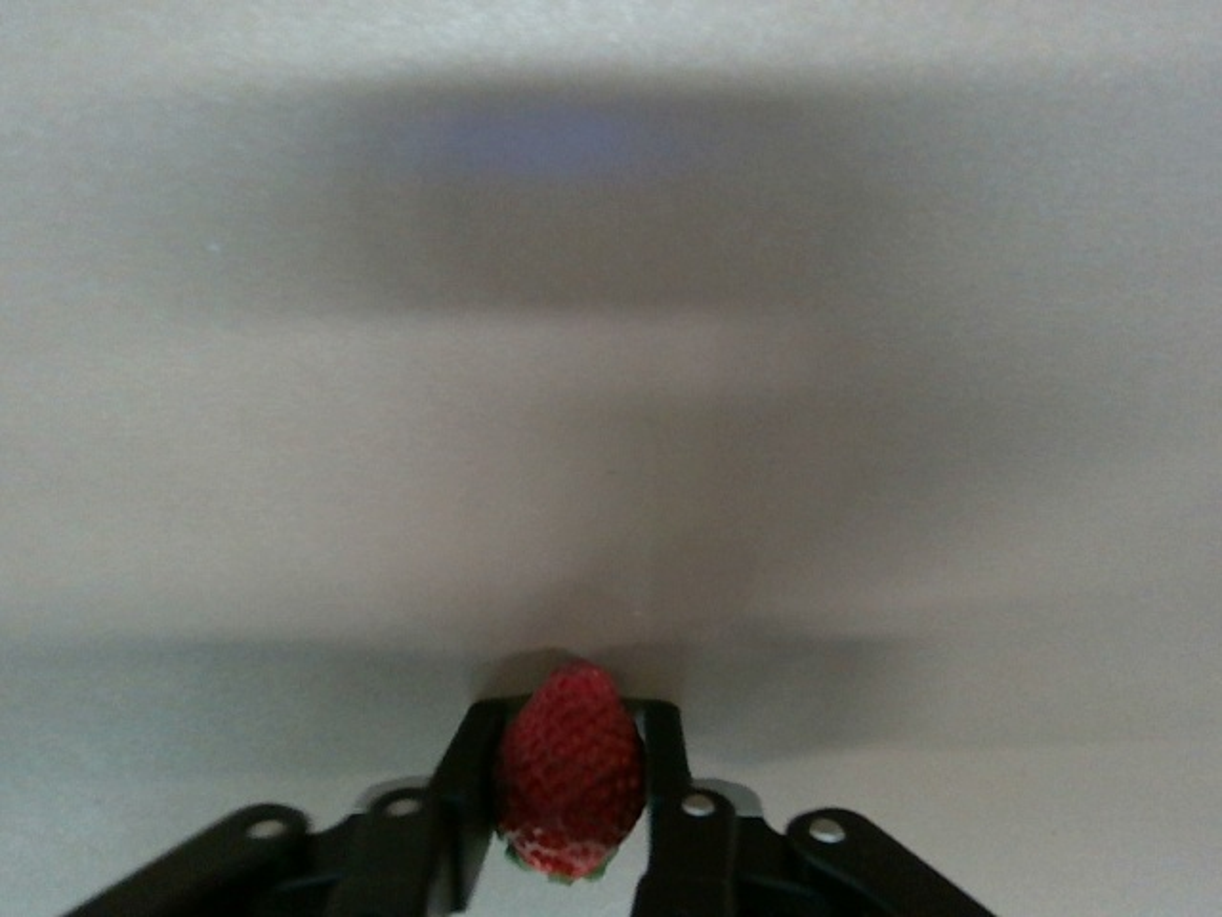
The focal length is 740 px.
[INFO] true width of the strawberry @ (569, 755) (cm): 2.7
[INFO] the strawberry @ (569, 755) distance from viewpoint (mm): 132
